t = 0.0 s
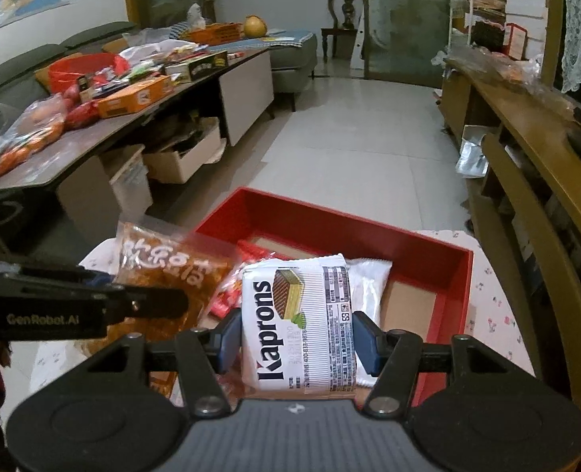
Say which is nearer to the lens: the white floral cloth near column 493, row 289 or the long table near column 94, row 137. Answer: white floral cloth
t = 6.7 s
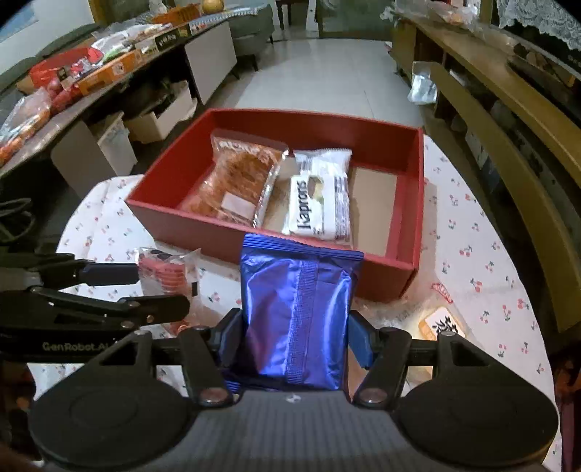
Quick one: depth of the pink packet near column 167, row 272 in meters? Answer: 0.168
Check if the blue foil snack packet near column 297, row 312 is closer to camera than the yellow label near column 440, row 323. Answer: Yes
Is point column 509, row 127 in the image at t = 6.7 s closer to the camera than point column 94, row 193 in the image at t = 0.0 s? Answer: Yes
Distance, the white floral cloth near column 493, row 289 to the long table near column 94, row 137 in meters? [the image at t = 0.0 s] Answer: 0.714
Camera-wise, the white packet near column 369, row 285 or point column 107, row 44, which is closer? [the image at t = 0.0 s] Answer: white packet near column 369, row 285
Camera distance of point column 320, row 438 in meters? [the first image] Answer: 0.044
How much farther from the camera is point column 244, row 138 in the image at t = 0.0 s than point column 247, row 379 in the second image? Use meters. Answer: 1.211
